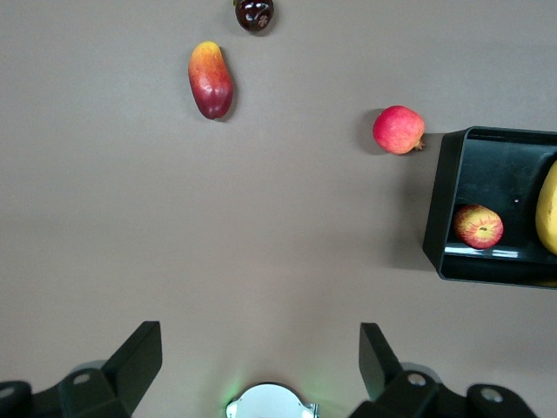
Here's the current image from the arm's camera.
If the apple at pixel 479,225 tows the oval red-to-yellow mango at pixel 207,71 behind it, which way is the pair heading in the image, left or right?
right
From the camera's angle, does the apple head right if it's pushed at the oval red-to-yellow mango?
no
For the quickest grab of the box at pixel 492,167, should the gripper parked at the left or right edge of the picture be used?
right
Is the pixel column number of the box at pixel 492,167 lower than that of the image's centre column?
no
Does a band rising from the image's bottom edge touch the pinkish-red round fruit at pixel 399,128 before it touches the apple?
no
